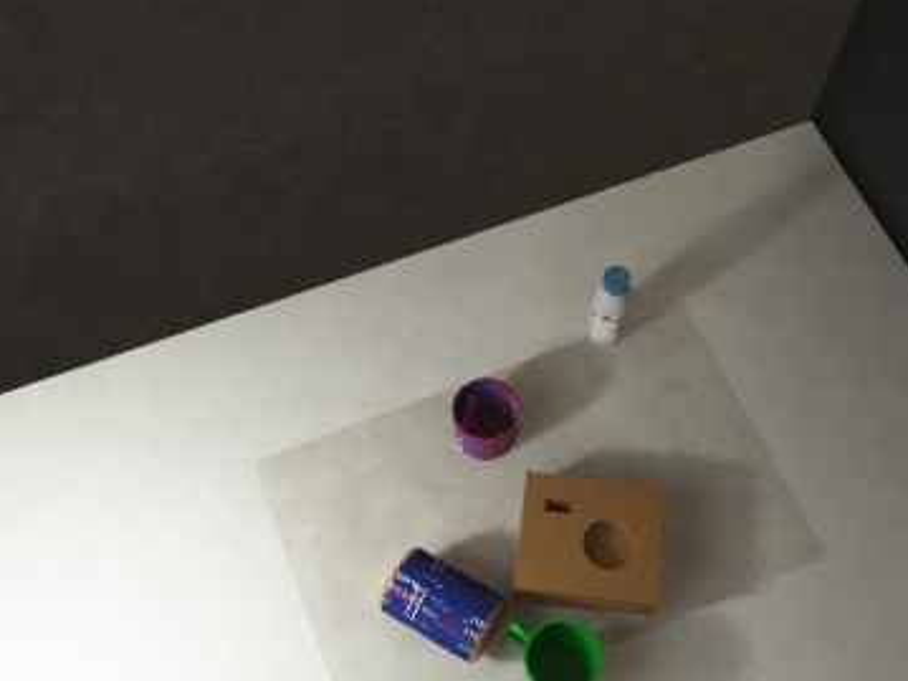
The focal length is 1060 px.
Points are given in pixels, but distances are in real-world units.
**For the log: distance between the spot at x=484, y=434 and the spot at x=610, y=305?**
approx. 20 cm

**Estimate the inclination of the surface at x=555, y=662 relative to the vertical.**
approx. 90°

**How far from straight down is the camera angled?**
approx. 29°

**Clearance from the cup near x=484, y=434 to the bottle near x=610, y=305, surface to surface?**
approx. 13 cm

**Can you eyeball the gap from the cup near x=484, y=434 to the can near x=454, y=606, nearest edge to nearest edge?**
approx. 13 cm

